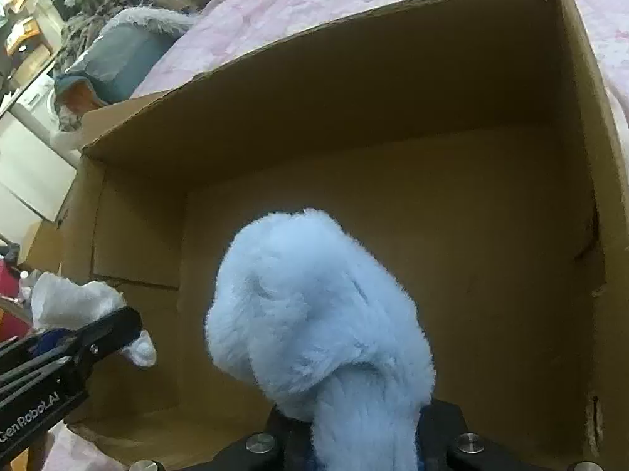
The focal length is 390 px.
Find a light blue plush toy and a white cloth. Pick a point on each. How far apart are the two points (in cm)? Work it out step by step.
Light blue plush toy: at (324, 322), depth: about 8.0 cm
White cloth: at (67, 300), depth: about 14.5 cm
Offset across the image: about 13.9 cm
Depth offset = 14.5 - 8.0 = 6.5 cm
Straight-line distance = sqrt(offset across the image^2 + depth offset^2) = sqrt(13.9^2 + 6.5^2) = 15.3 cm
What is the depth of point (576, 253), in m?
0.162
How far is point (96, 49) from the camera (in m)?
0.394
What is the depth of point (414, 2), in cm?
11.1
